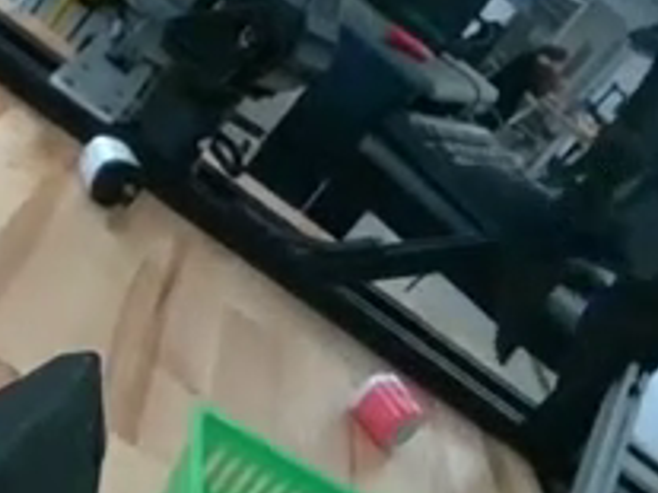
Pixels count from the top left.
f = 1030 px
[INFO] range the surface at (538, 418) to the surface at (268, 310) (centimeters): 23.4
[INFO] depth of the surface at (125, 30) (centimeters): 78.9
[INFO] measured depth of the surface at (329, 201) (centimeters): 104.2
